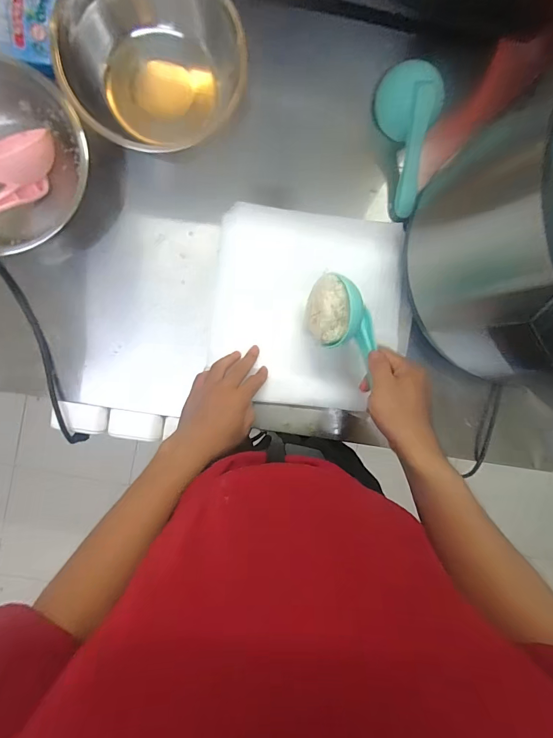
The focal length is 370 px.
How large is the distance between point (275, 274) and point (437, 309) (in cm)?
24.0

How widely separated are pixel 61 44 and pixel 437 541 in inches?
28.68

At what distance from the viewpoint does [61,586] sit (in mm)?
341

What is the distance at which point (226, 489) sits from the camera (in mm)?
328

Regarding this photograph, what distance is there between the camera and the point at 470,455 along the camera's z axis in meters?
0.61

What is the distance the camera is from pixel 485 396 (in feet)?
1.94

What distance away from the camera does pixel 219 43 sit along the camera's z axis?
0.49 metres

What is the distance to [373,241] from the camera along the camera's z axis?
0.57 metres

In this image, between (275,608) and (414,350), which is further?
(414,350)

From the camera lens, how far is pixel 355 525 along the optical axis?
305mm

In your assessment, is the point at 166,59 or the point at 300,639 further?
the point at 166,59

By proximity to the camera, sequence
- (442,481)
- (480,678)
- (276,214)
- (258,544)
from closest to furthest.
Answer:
(480,678)
(258,544)
(442,481)
(276,214)

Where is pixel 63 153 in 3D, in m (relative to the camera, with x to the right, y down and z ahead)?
(-0.295, -0.299, 0.512)

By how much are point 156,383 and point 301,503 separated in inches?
13.13

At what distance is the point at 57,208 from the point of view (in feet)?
1.79

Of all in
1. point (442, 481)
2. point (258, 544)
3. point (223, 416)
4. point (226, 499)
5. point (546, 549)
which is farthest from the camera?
point (546, 549)

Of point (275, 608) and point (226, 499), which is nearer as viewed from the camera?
point (275, 608)

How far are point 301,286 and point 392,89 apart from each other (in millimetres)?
294

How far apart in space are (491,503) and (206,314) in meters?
1.64

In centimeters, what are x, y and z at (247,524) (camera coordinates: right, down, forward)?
(-2.3, 12.2, 29.1)

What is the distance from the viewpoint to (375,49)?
55.8 centimetres

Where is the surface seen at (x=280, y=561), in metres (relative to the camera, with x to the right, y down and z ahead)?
(0.003, 0.142, 0.272)

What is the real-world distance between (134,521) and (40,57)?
0.60 meters
